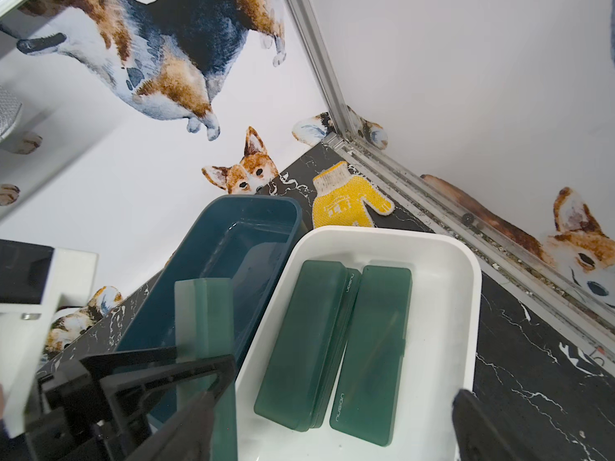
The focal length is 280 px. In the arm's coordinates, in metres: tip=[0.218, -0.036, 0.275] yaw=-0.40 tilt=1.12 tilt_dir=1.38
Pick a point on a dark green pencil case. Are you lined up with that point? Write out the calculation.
Dark green pencil case: pixel (206, 330)
Going straight down, the gripper lands at: (431, 438)
Gap right in the picture ~ -0.117 m
Gap up in the picture ~ 0.054 m
Picture right, in the arm's axes = (cos(yaw), sin(yaw)) = (cos(-0.40), sin(-0.40)) = (0.921, -0.389)
Picture up, in the arm's axes = (-sin(yaw), cos(yaw)) = (0.389, 0.921)
Move = gap right * picture right + gap up * picture up = -0.117 * (0.921, -0.389) + 0.054 * (0.389, 0.921) = (-0.087, 0.095) m
Target = tip + move = (0.218, -0.036) + (-0.087, 0.095) = (0.131, 0.059) m
Distance to move = sqrt((-0.087)**2 + 0.095**2) = 0.129 m
Lined up (within 0.02 m)? 0.129 >= 0.02, so no
